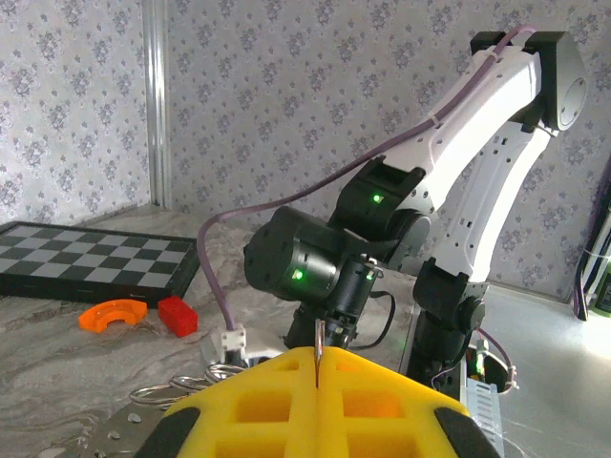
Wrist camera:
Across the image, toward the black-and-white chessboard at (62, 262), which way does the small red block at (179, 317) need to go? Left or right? left
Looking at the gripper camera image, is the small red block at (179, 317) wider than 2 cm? yes
